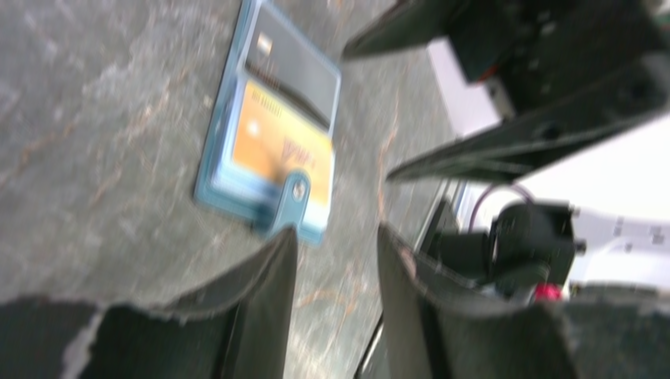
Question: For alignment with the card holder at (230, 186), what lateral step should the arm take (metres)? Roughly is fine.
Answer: Left by 0.06 m.

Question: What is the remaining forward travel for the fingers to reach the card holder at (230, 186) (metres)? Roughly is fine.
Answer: Approx. 0.04 m.

